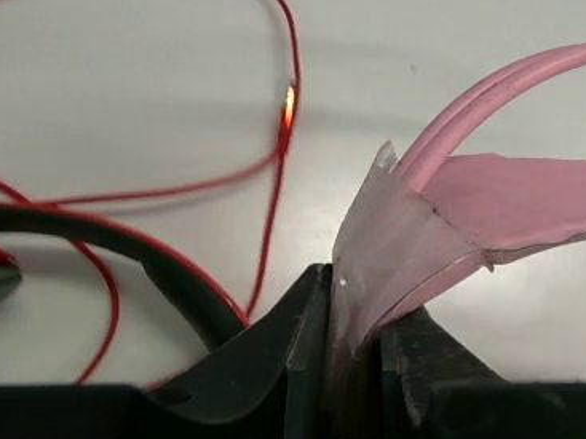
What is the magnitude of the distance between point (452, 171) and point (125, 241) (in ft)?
0.495

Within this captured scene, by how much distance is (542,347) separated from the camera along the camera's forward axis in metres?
0.296

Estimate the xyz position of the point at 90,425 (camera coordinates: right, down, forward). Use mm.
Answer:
(-11, 11, 36)

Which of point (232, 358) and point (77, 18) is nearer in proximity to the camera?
point (232, 358)

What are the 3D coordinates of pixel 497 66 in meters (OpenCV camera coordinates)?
(0.114, -0.086, 0.335)

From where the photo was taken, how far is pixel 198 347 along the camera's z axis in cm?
28.0

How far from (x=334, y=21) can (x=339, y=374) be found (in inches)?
10.23

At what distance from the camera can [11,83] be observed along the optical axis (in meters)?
0.306

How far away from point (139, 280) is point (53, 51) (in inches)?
4.67

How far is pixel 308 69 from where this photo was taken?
1.061 feet

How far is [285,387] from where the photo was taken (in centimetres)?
8.2

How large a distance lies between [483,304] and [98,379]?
0.582 ft

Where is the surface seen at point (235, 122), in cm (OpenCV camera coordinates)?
(-2.7, -4.8, 31.2)

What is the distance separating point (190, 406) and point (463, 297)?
0.247 m

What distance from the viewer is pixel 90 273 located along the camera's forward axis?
0.285 metres

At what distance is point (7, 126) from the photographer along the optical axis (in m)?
0.300

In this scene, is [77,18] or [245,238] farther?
[77,18]

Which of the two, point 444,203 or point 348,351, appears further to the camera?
point 444,203

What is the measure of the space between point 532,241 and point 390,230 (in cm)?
2.8

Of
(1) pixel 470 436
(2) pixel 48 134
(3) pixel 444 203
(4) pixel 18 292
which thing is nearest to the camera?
(1) pixel 470 436

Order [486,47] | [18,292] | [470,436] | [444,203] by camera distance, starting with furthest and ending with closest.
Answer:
[486,47], [18,292], [444,203], [470,436]

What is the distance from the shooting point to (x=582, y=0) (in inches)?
13.93

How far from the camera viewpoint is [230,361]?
3.63 inches
